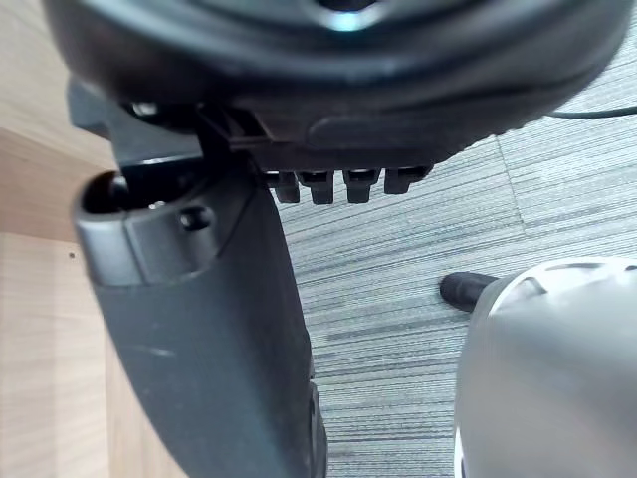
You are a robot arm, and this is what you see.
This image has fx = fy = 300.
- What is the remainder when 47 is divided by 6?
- 5
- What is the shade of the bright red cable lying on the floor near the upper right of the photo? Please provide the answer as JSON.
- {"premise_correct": false, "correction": "The cable near the upper right is black, not bright red."}
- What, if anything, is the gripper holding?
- The gripper does not appear to be holding anything.
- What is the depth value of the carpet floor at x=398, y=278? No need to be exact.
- about 23in
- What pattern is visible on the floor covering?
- The floor covering has a pattern of fine, streaky lines.
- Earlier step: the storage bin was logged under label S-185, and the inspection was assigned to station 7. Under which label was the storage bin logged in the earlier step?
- S-185
